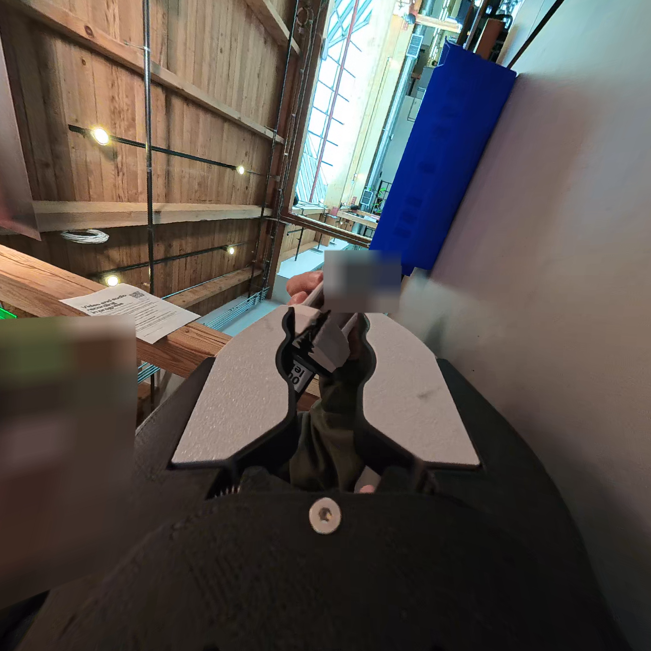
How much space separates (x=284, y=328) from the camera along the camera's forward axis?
10.9 centimetres

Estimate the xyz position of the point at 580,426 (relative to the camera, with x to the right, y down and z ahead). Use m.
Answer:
(0.082, 0.033, 0.088)

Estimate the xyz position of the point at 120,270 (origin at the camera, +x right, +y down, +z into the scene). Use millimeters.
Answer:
(-2223, -599, 2967)

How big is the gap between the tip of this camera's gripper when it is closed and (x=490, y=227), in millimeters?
192

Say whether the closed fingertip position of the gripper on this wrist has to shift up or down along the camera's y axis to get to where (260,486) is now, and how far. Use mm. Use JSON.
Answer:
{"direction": "down", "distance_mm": 42}

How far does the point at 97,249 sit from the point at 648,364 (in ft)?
11.823

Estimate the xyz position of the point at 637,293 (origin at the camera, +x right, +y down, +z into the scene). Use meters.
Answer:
(0.099, -0.010, 0.086)

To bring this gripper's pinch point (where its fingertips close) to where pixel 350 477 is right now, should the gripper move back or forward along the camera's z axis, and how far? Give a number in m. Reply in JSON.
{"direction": "forward", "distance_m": 0.254}

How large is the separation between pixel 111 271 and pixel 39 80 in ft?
5.026

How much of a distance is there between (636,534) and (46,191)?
130.21 inches

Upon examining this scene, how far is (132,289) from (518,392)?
1550 mm

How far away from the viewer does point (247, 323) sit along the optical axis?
4970 mm

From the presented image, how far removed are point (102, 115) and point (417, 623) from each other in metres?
3.524

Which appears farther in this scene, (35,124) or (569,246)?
(35,124)

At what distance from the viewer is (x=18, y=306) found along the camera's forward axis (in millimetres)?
1217

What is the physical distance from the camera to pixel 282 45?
422.3cm

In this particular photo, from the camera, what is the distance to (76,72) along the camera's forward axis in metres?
2.079

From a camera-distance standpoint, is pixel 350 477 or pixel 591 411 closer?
pixel 591 411

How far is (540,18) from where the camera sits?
34.8 centimetres

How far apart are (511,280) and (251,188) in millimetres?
5506

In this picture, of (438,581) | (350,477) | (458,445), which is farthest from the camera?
(350,477)

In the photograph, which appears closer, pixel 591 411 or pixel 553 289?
pixel 591 411

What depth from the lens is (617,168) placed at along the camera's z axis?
115 mm

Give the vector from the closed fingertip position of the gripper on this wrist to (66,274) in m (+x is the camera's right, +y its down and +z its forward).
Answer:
(-1.193, -0.227, 1.113)

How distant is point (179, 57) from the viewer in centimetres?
280.5

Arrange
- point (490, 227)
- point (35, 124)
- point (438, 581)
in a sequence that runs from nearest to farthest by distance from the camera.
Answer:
1. point (438, 581)
2. point (490, 227)
3. point (35, 124)

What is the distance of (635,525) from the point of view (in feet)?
0.215
